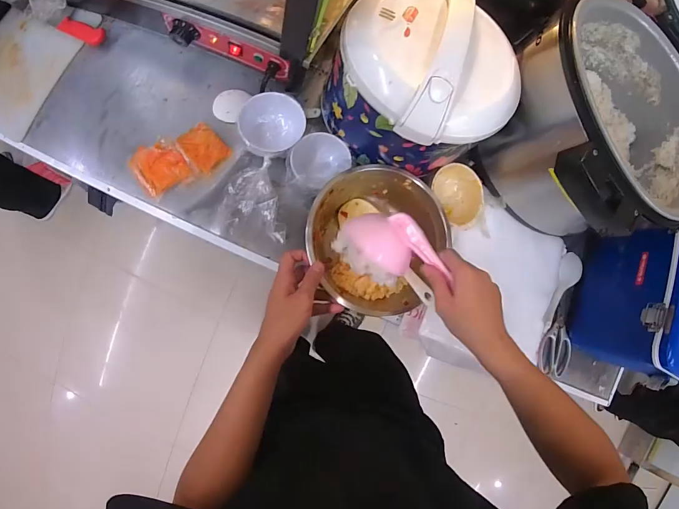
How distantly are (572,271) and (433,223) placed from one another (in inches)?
14.26

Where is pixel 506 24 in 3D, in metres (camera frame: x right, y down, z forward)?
(0.277, -0.392, 0.518)

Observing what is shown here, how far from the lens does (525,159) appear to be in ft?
1.858

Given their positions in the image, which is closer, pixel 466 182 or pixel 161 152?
pixel 161 152

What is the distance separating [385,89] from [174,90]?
37.6 centimetres

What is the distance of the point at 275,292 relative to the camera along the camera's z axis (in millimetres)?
478

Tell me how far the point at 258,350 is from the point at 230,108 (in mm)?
383

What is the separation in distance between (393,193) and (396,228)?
0.373 feet

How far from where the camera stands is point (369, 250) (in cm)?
48.9

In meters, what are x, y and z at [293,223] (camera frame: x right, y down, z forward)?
(-0.070, -0.048, 0.589)

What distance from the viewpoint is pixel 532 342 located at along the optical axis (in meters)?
0.668

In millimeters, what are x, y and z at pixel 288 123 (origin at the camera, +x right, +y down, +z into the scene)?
(-80, -206, 581)

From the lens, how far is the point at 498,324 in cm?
42.1

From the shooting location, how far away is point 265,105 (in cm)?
56.3

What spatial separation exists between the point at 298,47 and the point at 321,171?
0.181 m

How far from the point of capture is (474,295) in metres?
0.426

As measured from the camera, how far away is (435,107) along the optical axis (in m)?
0.402

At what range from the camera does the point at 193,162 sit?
55.1 centimetres

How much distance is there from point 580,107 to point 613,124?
30.2 cm
